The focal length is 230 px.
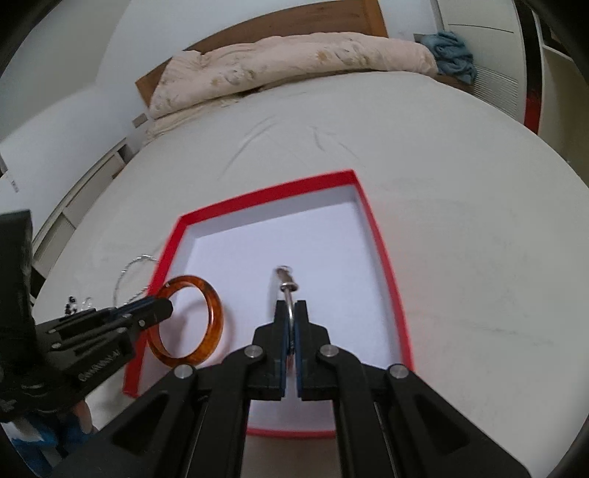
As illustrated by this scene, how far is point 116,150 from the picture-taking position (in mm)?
1417

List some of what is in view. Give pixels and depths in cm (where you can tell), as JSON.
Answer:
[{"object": "box", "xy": [383, 250], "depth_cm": 13.6}, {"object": "bangle", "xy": [217, 313]}, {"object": "thin silver hoop", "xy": [285, 285]}]

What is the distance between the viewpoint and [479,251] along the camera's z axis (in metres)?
0.144

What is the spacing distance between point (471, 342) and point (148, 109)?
7.117 feet

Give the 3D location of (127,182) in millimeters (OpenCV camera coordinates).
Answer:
(-622, -244, 666)

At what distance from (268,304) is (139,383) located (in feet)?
0.472

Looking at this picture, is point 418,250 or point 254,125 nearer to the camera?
point 418,250

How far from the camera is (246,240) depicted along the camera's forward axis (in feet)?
0.761

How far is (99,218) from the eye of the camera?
53.3cm

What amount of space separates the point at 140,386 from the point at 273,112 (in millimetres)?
686

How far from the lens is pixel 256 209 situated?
0.768 ft

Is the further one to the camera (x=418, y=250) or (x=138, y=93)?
(x=138, y=93)

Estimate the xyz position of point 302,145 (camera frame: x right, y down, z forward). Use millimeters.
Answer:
(18, -172, 356)

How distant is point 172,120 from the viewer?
1.066m

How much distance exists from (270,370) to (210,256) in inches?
7.30

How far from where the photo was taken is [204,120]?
87.2 cm

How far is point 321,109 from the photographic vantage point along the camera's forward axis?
19.00 inches

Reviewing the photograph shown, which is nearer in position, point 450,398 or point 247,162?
point 450,398
